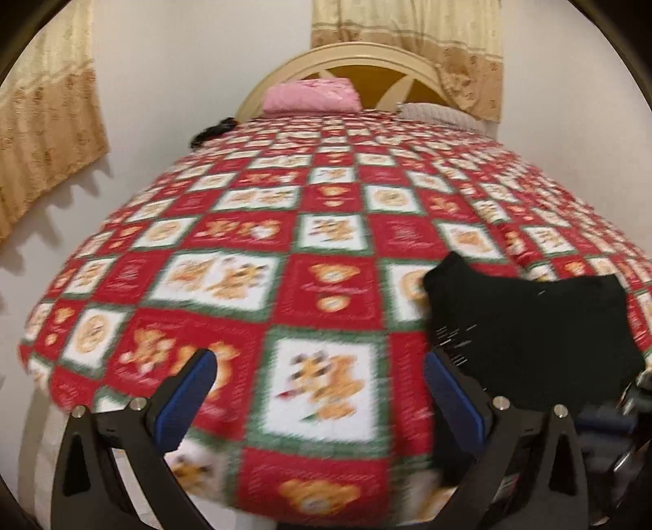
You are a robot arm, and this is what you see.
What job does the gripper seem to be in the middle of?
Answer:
Probably handling or folding black clothing
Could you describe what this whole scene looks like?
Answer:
A bedroom is seen through a wide-angle camera, with a bed covered in a red, white and green patchwork-style spread decorated with teddy bears. There are pillows by a curved headboard, patterned curtains against pale walls, and a black cloth at the right side of the bed. Two dark gripper jaws with blue pads reach in from the bottom of the view.
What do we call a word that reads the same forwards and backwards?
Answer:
A word that reads the same in both directions is called a palindrome.
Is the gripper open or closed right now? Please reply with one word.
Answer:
Open
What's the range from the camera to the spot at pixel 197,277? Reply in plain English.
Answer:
I'd say 249 mm.
